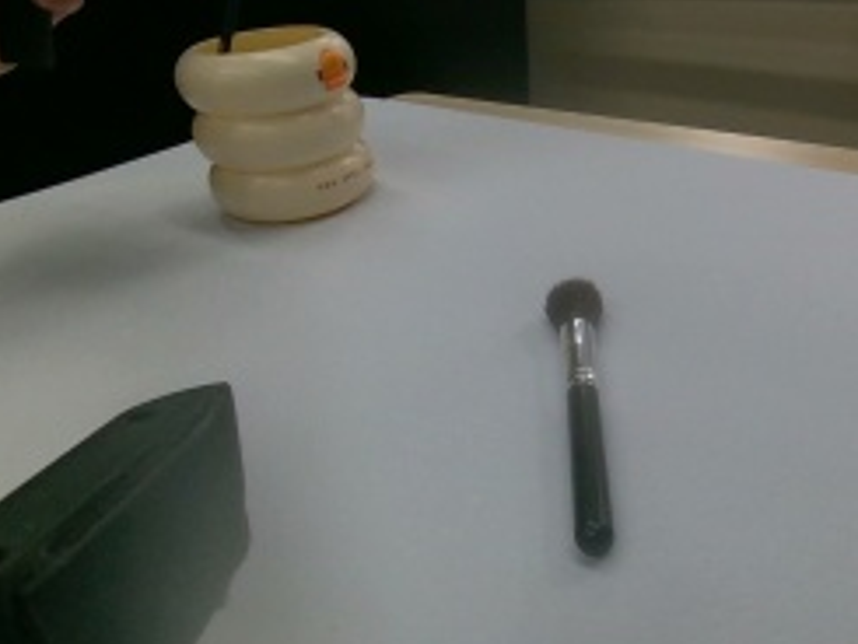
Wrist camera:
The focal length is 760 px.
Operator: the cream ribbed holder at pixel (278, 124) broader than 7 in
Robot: no
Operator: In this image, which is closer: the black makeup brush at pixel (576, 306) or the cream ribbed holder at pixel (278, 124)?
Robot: the black makeup brush
